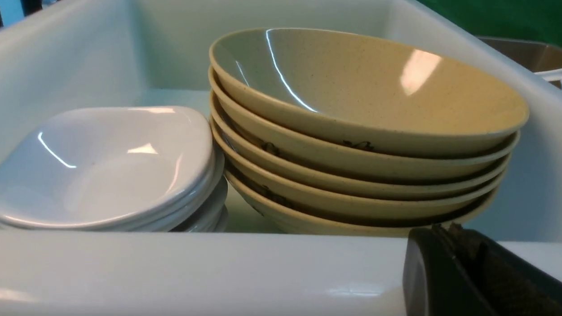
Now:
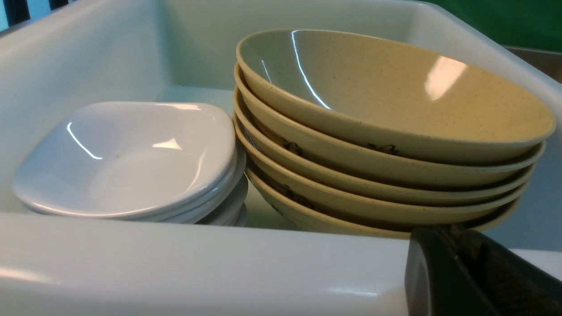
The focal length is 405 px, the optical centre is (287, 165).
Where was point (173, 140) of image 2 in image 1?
[148, 145]
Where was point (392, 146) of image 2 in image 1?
[367, 143]
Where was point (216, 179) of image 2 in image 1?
[193, 183]
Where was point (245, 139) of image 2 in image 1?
[223, 141]
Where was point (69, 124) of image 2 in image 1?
[40, 133]
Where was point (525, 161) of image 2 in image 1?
[501, 151]
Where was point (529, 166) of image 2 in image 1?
[505, 156]
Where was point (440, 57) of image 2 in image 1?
[415, 51]
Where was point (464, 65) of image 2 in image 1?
[439, 58]
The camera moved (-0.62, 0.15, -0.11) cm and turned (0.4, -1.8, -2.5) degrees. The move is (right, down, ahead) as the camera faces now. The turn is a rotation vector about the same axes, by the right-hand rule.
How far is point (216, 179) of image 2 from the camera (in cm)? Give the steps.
Match in image 1: (193, 183)
Lens distortion: small
With the camera's turn undone = (193, 183) rotated by (-0.4, 1.8, 2.5) degrees = (206, 182)
Parallax in x = 206 - 216 = -10 px
Pixels from centre = 206 - 287 = -81 px
Depth = (focal length * move right - pixels from centre * move ahead) / parallax = (405 * (-0.62) - (-81) * (-0.11)) / (-10) = (-251.1 - 8.91) / (-10) = -260.01 / (-10) = 26.0 cm
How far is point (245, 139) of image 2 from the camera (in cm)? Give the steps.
Match in image 1: (223, 141)
Lens distortion: small
With the camera's turn undone = (223, 141) rotated by (-0.4, 1.8, 2.5) degrees = (237, 141)
Parallax in x = 237 - 245 = -8 px, too small to triangulate
Estimated depth: about 27.9 cm
